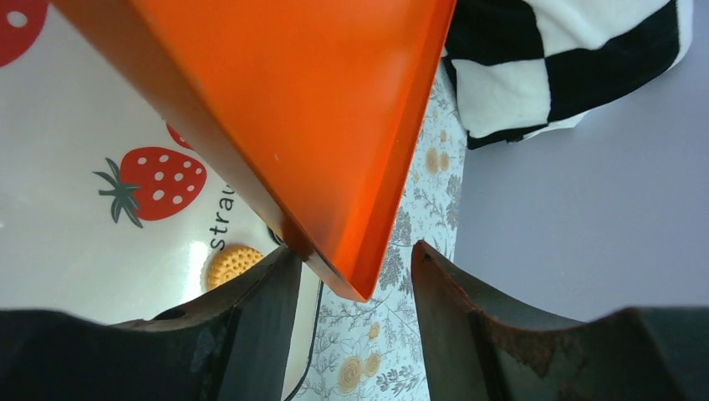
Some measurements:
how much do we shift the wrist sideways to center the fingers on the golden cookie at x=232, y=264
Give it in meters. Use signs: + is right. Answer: -0.090
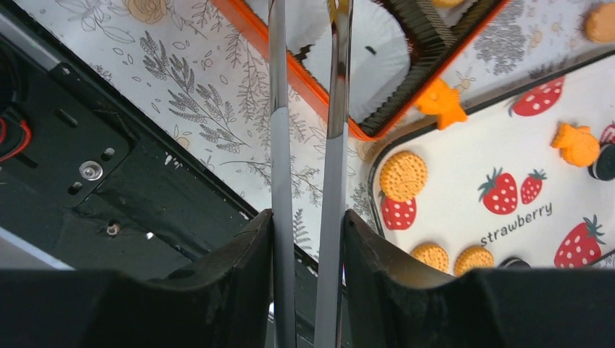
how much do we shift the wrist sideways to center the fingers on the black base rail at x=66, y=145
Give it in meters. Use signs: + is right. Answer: -0.175
